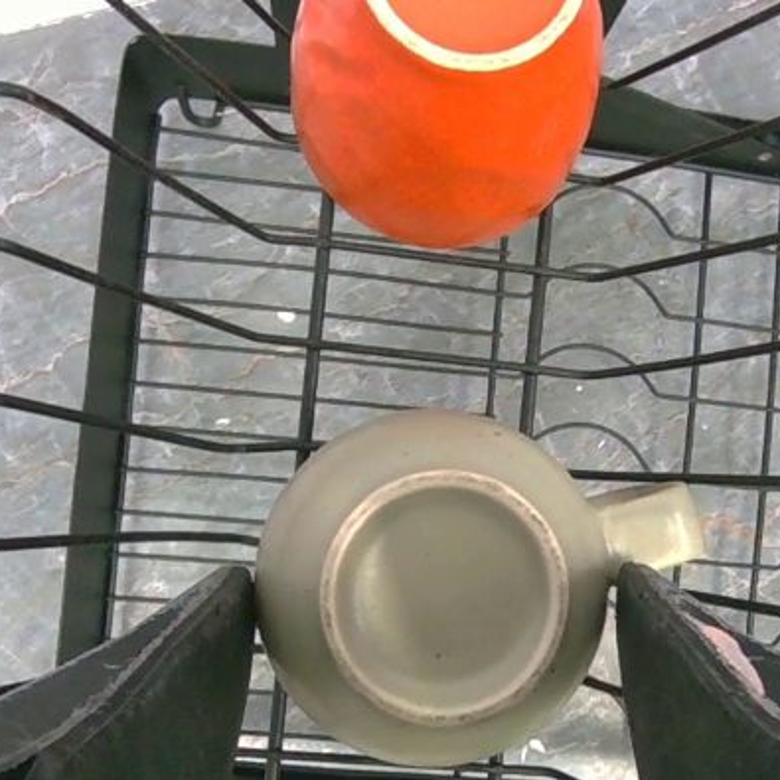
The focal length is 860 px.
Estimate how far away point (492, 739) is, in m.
0.132
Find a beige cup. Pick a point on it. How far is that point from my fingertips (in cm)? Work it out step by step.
Where the fingertips would meet: at (432, 584), depth: about 14.9 cm
Beige cup: at (439, 557), depth: about 13.0 cm
Forward = object depth - fingertip depth = 13.0 - 14.9 = -1.9 cm
Right of the fingertips: about 0.1 cm
Down from the fingertips: about -0.6 cm
Straight-line distance = sqrt(forward^2 + right^2 + down^2) = sqrt((-1.9)^2 + 0.1^2 + (-0.6)^2) = 2.0 cm
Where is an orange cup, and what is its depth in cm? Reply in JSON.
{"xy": [445, 87], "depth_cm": 13.9}
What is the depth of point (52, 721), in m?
0.083
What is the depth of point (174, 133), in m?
0.362
